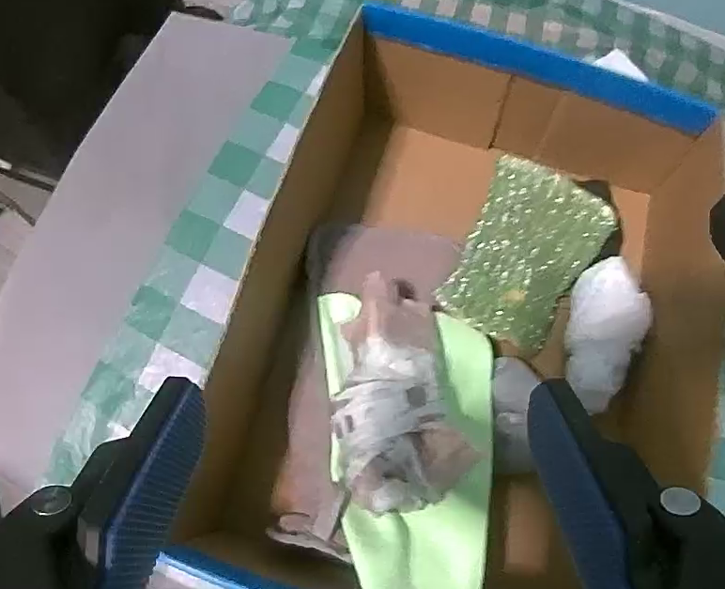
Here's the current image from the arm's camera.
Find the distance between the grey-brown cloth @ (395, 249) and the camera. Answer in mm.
348 mm
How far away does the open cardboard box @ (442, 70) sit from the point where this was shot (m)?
0.333 m
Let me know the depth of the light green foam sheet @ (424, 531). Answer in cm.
26.0 cm
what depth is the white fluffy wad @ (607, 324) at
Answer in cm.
31.5 cm
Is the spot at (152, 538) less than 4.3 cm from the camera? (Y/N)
N
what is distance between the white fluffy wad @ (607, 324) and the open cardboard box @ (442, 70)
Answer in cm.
18.3 cm
